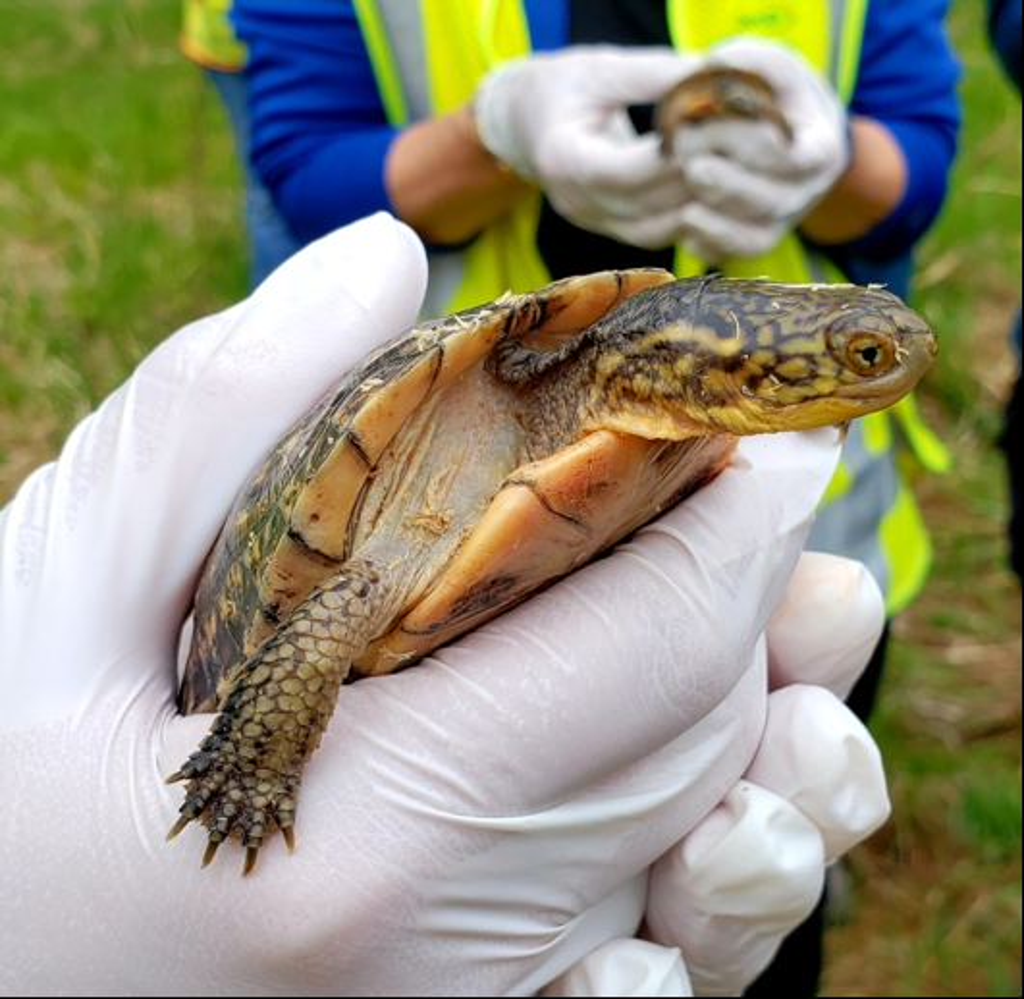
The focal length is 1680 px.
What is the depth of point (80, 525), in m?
0.764
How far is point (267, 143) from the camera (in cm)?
106.7
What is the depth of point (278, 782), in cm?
68.6
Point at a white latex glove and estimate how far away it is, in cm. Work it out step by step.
Location: (589, 137)
Opposite edges: (513, 62), (677, 234)
Apparent size = sqrt((677 - 513)**2 + (234 - 62)**2) = 238 px
Real size ~ 13.0 cm
Depth = focal length * real size / apparent size = 1680 * 13.0 / 238 = 91.8 cm
